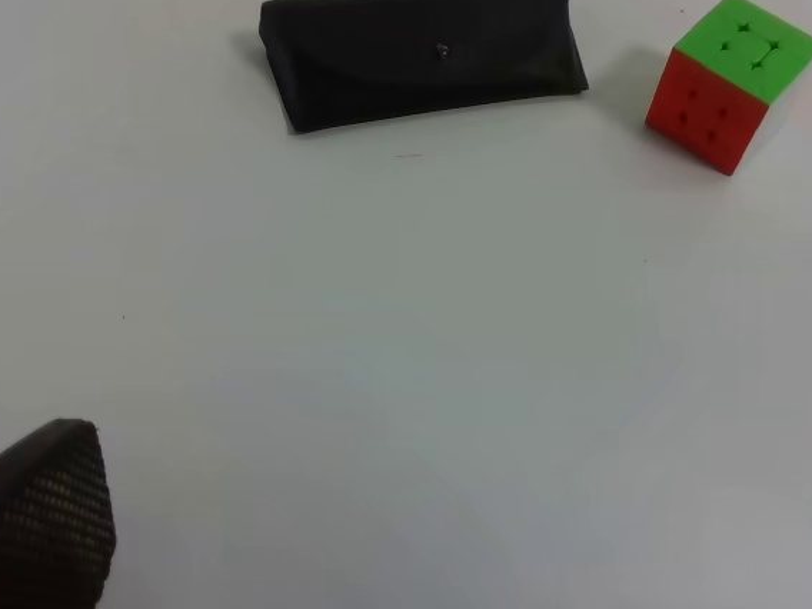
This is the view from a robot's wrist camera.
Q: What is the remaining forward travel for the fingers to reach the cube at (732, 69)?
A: 0.309 m ahead.
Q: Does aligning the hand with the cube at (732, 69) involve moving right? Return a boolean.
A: True
